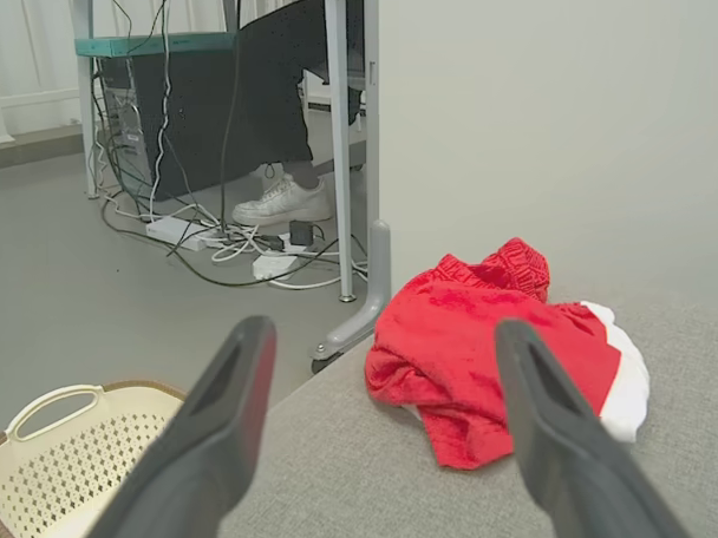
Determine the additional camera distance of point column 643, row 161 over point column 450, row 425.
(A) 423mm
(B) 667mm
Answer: A
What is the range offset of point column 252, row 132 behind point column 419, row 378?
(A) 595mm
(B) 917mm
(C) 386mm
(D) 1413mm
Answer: D
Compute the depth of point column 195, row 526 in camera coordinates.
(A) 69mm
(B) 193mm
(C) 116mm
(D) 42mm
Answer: A
